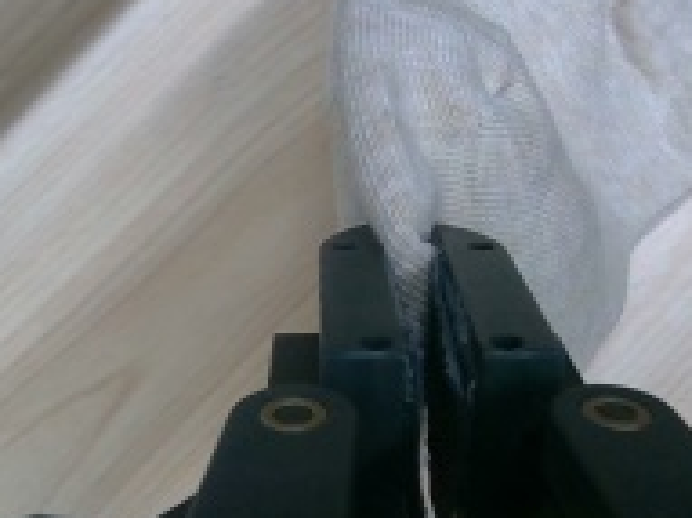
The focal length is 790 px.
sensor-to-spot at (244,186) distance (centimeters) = 16
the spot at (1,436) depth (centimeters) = 15
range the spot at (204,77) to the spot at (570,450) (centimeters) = 12
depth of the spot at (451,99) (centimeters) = 13
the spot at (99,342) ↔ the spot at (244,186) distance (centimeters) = 4
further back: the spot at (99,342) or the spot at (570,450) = spot at (99,342)
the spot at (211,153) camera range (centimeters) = 16
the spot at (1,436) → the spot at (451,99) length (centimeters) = 11
